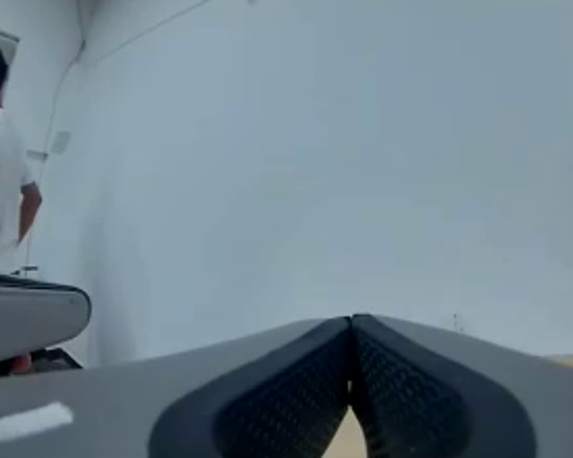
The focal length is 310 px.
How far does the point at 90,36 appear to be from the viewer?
5.981 feet

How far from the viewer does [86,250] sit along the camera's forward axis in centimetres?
169.7

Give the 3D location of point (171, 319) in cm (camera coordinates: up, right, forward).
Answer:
(-36.5, -45.9, 128.4)

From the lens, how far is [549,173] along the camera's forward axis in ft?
1.828

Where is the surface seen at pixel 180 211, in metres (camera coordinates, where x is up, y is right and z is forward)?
(0.061, -0.408, 1.227)

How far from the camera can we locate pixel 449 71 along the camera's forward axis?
66.9cm

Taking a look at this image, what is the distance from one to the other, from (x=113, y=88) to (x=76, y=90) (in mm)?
587

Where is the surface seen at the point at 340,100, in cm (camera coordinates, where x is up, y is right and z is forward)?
(36.8, 14.8, 84.6)

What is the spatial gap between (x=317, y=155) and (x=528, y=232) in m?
0.600

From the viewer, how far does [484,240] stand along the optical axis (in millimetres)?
655

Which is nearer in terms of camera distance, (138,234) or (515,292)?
(515,292)

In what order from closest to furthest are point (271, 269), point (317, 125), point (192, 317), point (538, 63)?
point (538, 63) → point (317, 125) → point (271, 269) → point (192, 317)

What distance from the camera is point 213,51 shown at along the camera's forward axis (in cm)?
113.9

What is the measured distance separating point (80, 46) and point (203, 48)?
1.408m

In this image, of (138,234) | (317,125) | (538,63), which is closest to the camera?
(538,63)

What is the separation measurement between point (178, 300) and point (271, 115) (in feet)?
2.586

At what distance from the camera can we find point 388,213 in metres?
0.784

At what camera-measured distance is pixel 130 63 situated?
149.5cm

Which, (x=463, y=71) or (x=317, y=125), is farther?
(x=317, y=125)

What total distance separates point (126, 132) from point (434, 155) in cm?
141.7

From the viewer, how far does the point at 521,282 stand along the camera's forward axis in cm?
61.1

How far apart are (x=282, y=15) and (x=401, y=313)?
3.396 ft

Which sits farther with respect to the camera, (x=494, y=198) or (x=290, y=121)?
(x=290, y=121)
